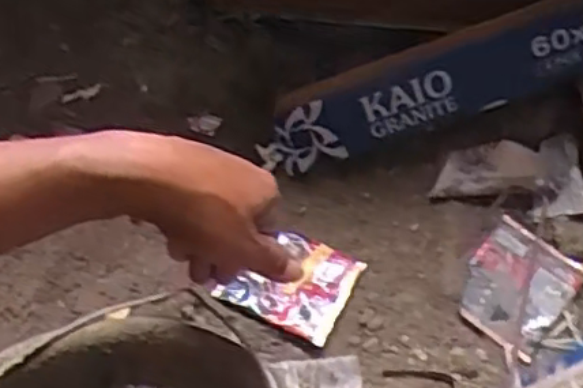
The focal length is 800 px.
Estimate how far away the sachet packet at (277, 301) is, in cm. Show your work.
Edge pixels: (216, 284), (328, 338)
Actual size: about 11.3 cm
Size in pixels = sqrt((328 - 216)^2 + (338 - 284)^2) = 124 px
Depth = focal length * actual size / size in pixels = 800 * 11.3 / 124 = 72.9 cm
